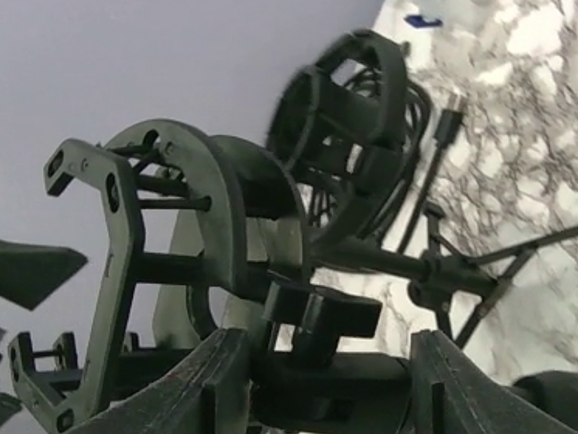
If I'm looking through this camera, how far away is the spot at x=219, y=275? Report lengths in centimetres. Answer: 15.1 cm.
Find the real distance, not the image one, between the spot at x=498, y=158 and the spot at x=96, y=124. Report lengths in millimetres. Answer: 454 mm.
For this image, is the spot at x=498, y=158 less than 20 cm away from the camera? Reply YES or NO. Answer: NO.
